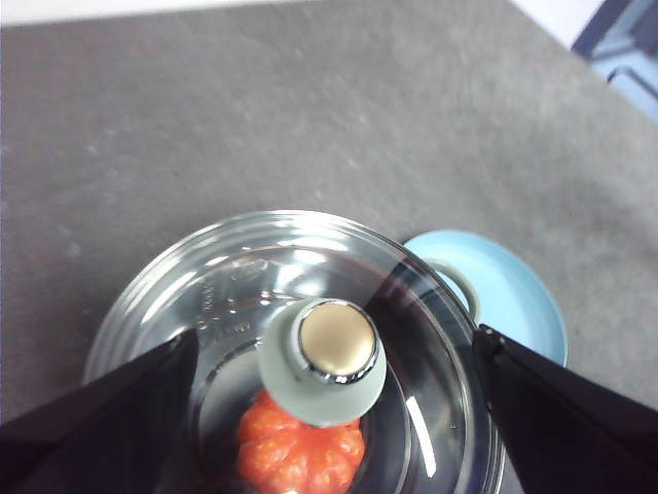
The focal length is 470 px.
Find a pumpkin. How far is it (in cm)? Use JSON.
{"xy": [299, 453], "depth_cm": 26.2}
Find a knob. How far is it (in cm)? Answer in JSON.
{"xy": [324, 360], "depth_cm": 22.2}
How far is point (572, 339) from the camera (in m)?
0.517
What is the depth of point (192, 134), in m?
0.539
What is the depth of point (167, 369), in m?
0.109
